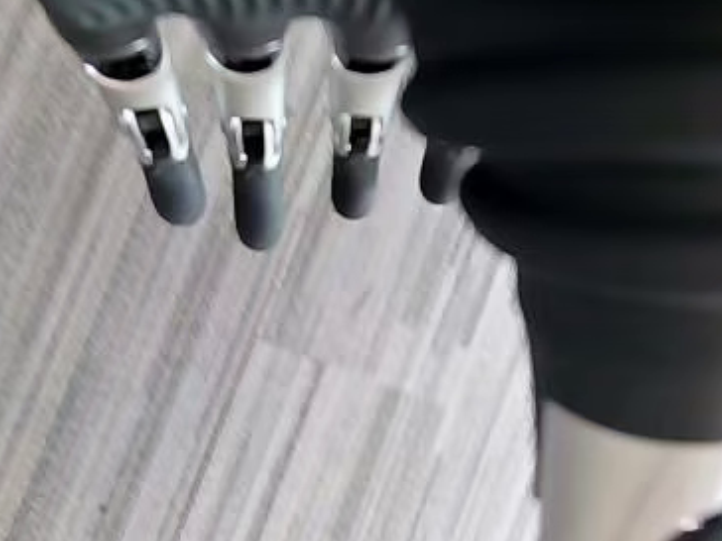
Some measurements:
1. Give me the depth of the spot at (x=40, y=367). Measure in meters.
about 0.505 m
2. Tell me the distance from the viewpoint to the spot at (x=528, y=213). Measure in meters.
about 0.080 m
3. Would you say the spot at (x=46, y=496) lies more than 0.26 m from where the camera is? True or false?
true
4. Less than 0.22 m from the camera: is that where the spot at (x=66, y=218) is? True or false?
false
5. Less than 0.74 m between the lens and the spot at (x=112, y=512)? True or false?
true
